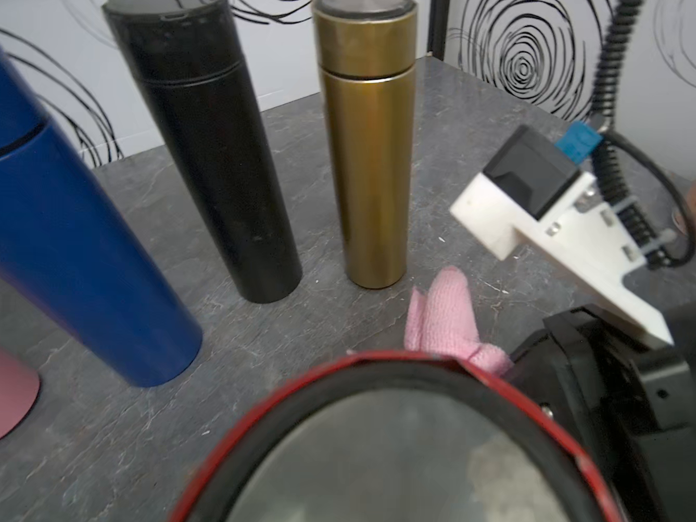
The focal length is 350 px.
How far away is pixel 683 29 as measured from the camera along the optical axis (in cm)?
39.7

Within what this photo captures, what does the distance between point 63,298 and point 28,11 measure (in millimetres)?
414

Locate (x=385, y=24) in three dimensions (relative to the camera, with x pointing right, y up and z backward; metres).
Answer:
(0.021, 0.119, -0.188)

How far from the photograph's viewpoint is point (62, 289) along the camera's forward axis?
22.1cm

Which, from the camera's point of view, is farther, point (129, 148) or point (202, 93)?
point (129, 148)

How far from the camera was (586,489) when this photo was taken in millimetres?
55

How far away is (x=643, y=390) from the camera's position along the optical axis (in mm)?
90

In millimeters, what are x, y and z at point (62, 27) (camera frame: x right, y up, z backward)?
(-336, 263, -473)

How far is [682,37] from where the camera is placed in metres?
0.401

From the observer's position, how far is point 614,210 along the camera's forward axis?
129mm

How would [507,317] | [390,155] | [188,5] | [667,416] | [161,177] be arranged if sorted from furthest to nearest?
[161,177] → [507,317] → [390,155] → [188,5] → [667,416]

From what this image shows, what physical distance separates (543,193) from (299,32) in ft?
1.974

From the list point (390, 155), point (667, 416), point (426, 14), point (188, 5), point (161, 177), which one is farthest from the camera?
point (426, 14)

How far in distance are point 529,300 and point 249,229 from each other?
0.262 meters

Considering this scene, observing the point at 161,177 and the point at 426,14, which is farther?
the point at 426,14

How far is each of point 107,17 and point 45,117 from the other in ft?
0.187

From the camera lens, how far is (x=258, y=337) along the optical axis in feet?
1.075

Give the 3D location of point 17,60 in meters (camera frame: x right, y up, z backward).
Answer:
(-0.381, 0.221, -0.471)

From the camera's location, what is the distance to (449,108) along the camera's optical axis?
0.569 m

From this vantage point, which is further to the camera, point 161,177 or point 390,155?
point 161,177

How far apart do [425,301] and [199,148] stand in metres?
0.167

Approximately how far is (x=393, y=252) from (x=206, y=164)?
161mm

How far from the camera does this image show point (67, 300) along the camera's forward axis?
227 mm
